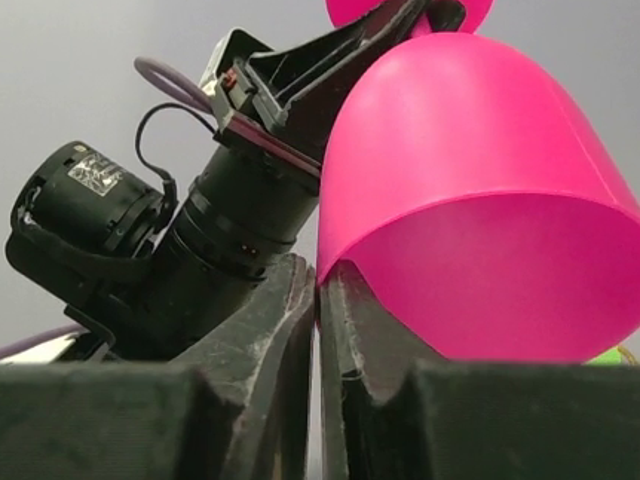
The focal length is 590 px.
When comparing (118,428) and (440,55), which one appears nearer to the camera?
(118,428)

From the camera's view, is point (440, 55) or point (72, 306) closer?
point (440, 55)

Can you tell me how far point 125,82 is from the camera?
0.713 meters

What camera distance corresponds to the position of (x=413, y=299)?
0.166 meters

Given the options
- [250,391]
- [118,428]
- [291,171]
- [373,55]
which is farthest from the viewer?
[291,171]

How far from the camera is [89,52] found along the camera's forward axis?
695 millimetres

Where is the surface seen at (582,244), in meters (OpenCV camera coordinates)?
(0.069, 0.001, 0.152)

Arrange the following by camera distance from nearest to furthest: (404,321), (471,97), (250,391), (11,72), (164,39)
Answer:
(250,391)
(471,97)
(404,321)
(11,72)
(164,39)

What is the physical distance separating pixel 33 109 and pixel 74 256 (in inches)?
19.09

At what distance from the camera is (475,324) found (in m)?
0.165

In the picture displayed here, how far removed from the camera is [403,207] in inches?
4.65

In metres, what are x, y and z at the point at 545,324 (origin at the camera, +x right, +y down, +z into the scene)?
(0.061, 0.023, 0.159)

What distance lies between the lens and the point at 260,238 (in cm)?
27.5

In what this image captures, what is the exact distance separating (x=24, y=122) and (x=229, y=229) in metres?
0.524

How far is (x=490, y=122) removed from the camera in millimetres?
126

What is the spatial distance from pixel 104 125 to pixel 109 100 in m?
0.032

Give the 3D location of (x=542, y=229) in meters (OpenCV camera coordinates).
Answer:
(0.062, -0.003, 0.161)

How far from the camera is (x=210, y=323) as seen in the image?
291mm

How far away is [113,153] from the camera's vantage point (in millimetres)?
721

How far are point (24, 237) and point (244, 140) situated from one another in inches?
4.99

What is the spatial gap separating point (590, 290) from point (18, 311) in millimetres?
691

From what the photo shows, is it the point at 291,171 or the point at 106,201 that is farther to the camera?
the point at 106,201

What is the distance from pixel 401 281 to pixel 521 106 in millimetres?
60
